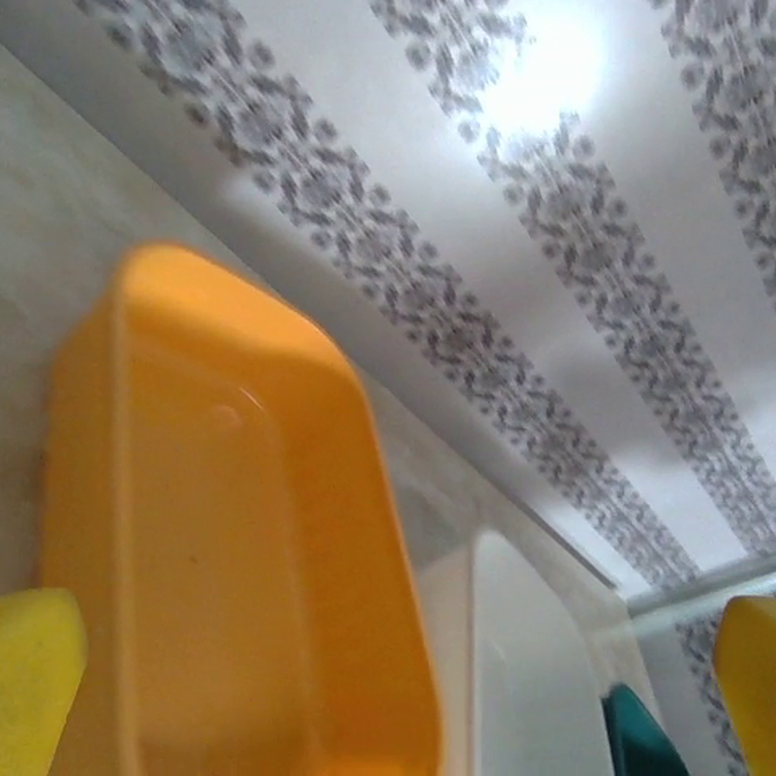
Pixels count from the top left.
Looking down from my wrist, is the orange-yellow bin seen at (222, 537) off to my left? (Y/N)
Y
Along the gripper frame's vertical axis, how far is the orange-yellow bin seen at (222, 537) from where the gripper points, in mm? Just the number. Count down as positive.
126
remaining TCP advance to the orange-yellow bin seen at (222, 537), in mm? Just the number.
176
